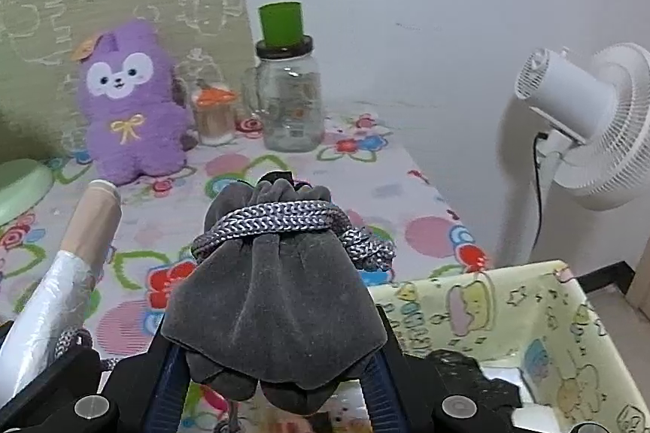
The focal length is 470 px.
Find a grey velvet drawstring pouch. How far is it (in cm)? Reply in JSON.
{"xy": [279, 312], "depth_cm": 9.7}
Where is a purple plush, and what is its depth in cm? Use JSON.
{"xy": [125, 95], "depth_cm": 55.9}
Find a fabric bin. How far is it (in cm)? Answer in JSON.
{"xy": [530, 319], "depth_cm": 26.0}
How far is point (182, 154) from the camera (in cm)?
59.5
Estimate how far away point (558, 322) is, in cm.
23.4
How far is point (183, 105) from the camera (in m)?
0.67
